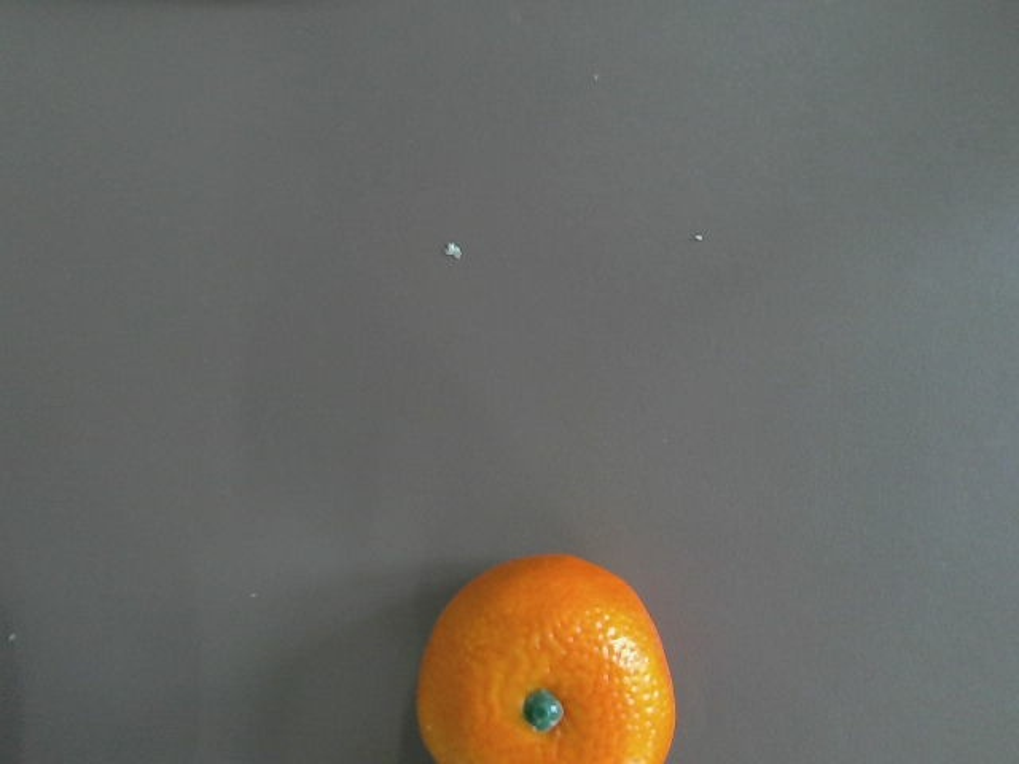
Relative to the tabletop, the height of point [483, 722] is 59 millimetres.
